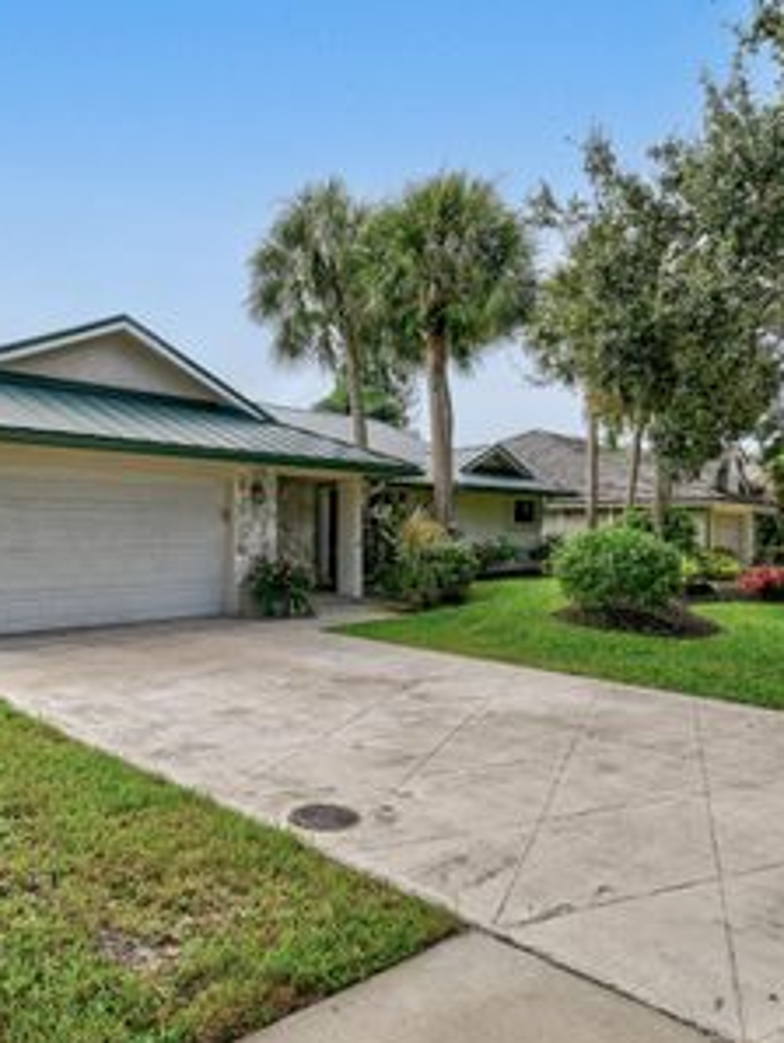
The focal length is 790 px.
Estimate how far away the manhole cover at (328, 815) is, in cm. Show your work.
Edges: (287, 817), (360, 816)
Physical size ≈ 41.0 cm
Apparent size = sqrt((360 - 287)^2 + (817 - 816)^2) = 73 px
Depth = focal length * physical size / apparent size = 790 * 41.0 / 73 = 443.7 cm
